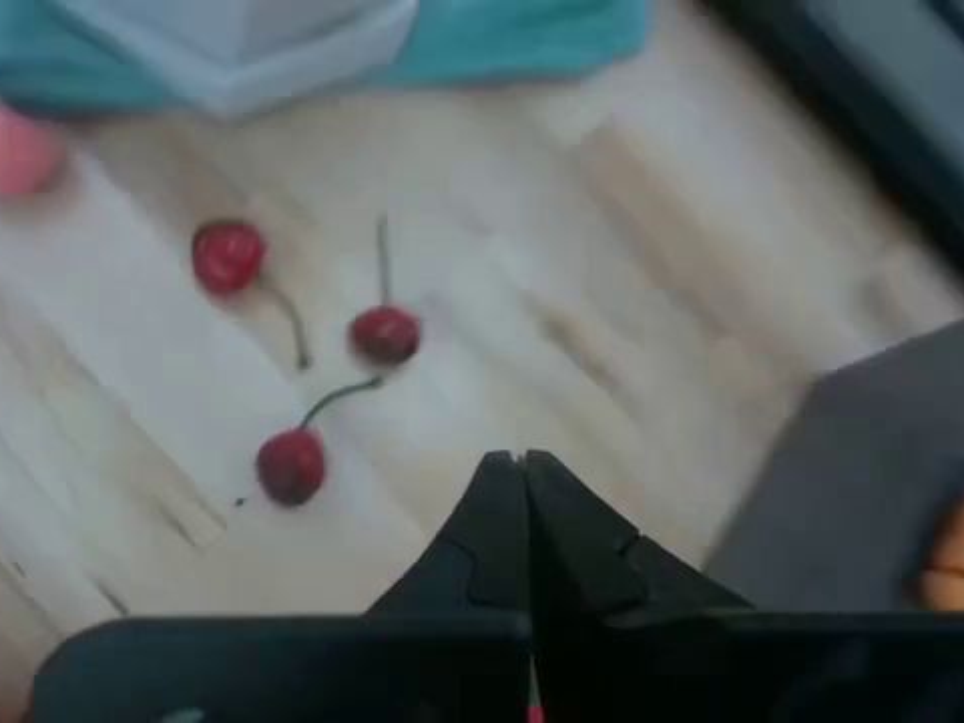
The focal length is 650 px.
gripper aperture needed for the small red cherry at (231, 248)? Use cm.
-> 2.1 cm
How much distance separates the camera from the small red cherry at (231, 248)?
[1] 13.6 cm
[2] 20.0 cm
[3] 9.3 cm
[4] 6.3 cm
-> 2
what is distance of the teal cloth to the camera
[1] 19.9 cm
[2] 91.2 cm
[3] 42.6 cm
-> 1
